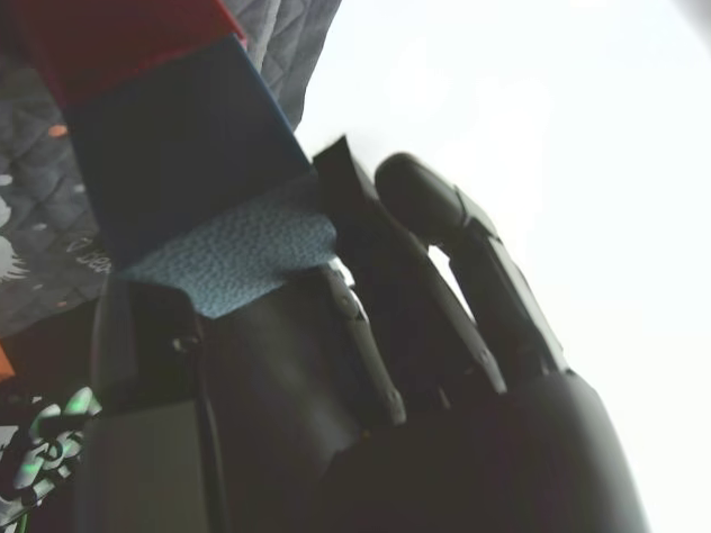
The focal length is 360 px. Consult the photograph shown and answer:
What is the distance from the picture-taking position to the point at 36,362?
0.38 metres

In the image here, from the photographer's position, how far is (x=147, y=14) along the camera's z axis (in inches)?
4.47

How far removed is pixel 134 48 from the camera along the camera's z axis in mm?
112

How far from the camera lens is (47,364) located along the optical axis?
15.21 inches

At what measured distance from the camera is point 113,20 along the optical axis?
4.36 inches

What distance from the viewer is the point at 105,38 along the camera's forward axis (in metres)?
0.11

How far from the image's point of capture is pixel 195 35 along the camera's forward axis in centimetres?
11.7

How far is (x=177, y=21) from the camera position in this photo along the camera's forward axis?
0.12m
